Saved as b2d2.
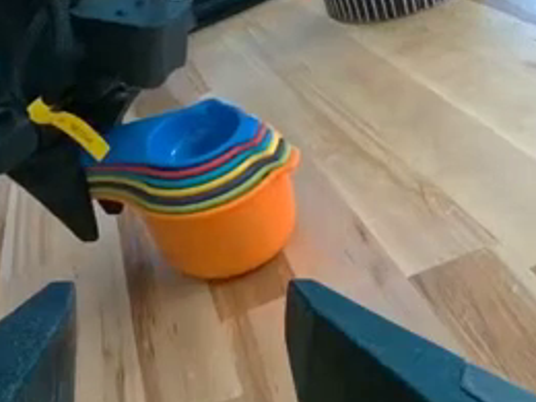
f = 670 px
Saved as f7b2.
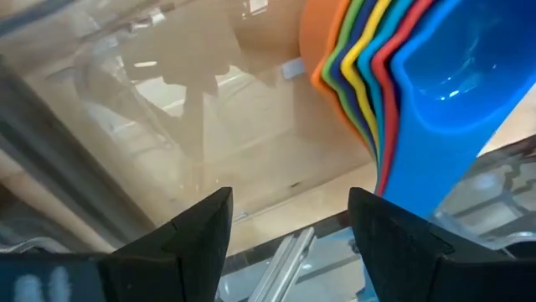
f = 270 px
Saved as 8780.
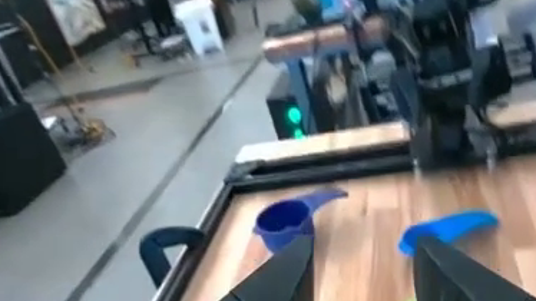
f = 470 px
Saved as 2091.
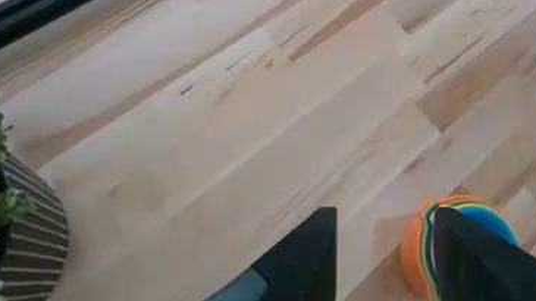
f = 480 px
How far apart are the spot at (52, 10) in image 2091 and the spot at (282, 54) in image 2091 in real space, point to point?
About 0.185 m.
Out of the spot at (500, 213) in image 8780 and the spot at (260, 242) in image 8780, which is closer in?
The spot at (500, 213) in image 8780.
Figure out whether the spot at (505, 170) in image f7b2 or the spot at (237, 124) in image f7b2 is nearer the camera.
The spot at (237, 124) in image f7b2.
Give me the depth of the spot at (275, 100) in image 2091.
About 0.412 m.
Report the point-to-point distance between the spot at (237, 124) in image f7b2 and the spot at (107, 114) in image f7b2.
About 0.074 m.
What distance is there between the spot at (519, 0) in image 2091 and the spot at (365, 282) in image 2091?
About 0.341 m.
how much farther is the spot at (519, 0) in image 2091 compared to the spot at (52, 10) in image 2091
About 0.065 m.
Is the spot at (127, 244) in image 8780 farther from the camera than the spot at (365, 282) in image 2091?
Yes.
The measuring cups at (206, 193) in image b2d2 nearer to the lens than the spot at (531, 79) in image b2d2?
Yes.
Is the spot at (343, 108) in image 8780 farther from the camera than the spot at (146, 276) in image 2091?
Yes.
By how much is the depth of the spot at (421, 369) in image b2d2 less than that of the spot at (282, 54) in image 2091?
0.345 m.
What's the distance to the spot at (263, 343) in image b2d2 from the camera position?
About 0.316 m.
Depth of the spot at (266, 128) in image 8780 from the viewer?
About 3.490 m.
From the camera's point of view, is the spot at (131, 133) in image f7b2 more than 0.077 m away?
Yes.
